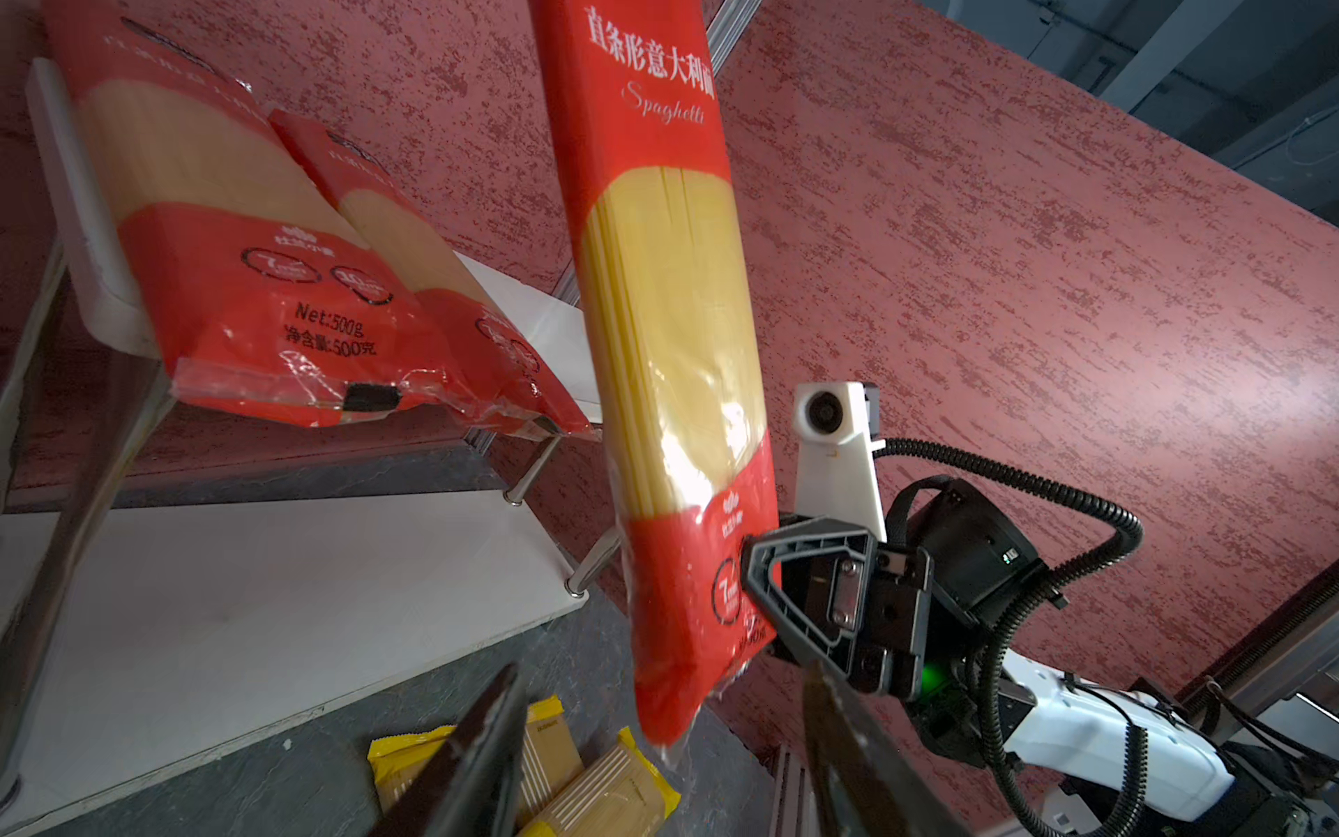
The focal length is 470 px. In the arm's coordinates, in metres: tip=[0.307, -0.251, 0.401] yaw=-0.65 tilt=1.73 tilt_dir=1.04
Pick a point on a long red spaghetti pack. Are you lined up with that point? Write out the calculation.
Long red spaghetti pack: at (625, 62)
Going straight down, the gripper lands: below the picture
Gap right in the picture ≈ -0.088 m
Gap up in the picture ≈ 0.096 m
Picture right, in the arm's axes = (cos(yaw), sin(yaw)) = (cos(-0.65), sin(-0.65)) = (0.796, -0.605)
Picture up, in the arm's axes = (-sin(yaw), cos(yaw)) = (0.605, 0.796)
Move = gap right × picture right + gap up × picture up = -0.088 × (0.796, -0.605) + 0.096 × (0.605, 0.796) = (-0.012, 0.130) m
Goal = tip + move = (0.307, -0.251) + (-0.012, 0.130) = (0.295, -0.121) m
Distance to move = √((-0.012)² + 0.130²) = 0.131 m
Lined up (within 0.02 m)? 0.131 ≥ 0.02, so no
